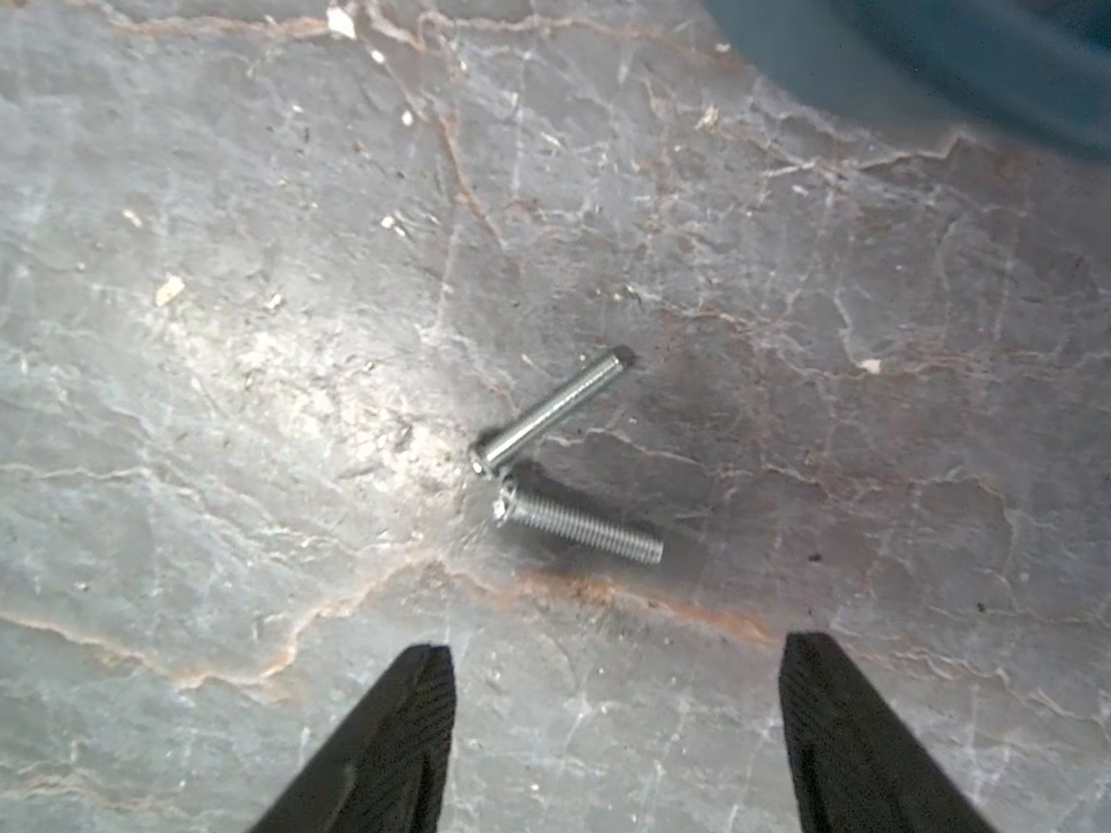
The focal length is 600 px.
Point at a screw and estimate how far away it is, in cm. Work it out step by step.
Pixel: (519, 507)
Endpoints: (496, 499), (660, 542)
Span in the image = sqrt((660 - 496)^2 + (542 - 499)^2) = 170 px
Physical span: about 3.3 cm
Depth = focal length * physical span / span in the image = 600 * 3.3 / 170 = 11.6 cm
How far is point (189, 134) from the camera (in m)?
0.107
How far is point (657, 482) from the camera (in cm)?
12.0
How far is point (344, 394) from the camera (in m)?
0.115
